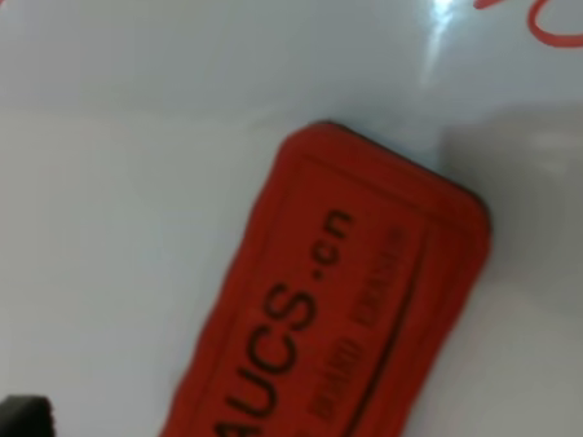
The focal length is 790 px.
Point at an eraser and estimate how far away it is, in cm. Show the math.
Location: (361, 256)
Endpoints: (219, 294), (419, 389)
Apparent size = √((419 - 219)² + (389 - 294)²) = 221 px
Real size ≈ 6.0 cm
Depth = focal length · real size / apparent size = 790 · 6.0 / 221 = 21.4 cm
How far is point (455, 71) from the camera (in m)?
0.212
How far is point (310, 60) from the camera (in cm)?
21.5
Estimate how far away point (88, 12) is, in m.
0.218
